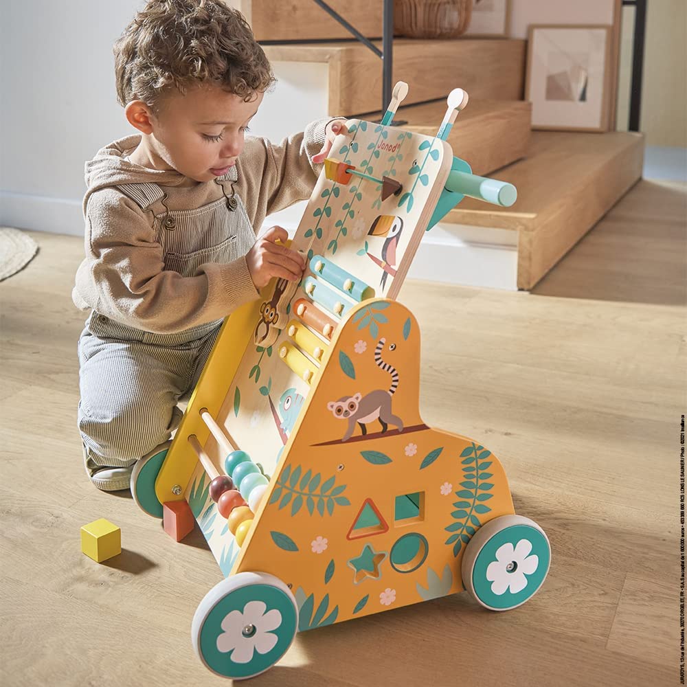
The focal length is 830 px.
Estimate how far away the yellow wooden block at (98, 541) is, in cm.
98.5
